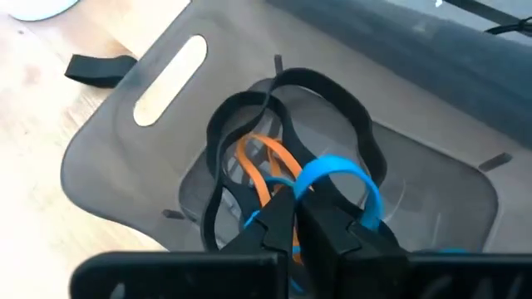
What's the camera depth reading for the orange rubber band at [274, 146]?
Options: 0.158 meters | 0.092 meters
0.158 meters
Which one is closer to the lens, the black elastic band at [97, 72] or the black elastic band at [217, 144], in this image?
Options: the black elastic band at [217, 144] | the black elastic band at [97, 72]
the black elastic band at [217, 144]
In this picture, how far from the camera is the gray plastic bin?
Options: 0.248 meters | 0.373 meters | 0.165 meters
0.165 meters
